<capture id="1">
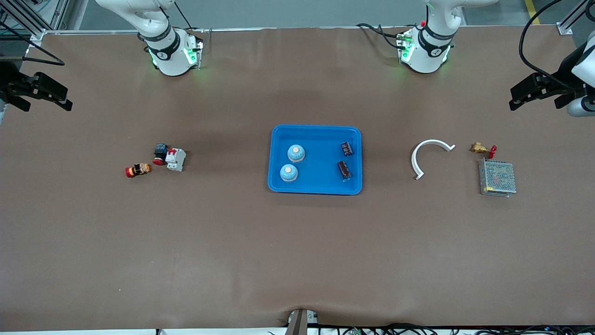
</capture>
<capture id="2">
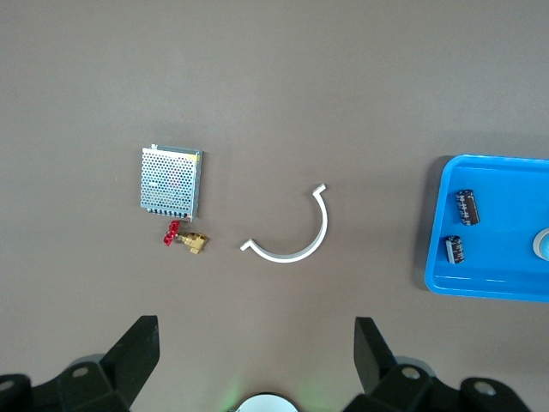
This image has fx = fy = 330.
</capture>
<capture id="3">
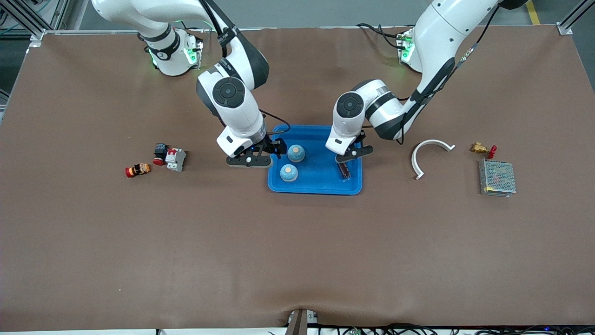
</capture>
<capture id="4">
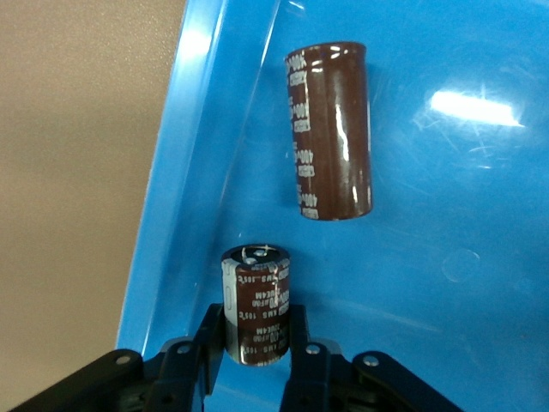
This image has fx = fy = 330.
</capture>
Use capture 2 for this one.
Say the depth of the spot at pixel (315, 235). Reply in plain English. 64.7 cm from the camera.
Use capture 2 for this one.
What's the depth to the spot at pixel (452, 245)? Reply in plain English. 61.1 cm.
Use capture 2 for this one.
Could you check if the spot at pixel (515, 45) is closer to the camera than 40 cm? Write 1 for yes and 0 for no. 0
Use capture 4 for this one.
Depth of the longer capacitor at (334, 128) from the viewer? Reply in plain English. 11.4 cm, roughly.
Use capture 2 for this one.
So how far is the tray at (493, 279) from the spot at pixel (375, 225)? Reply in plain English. Approximately 26.0 cm.
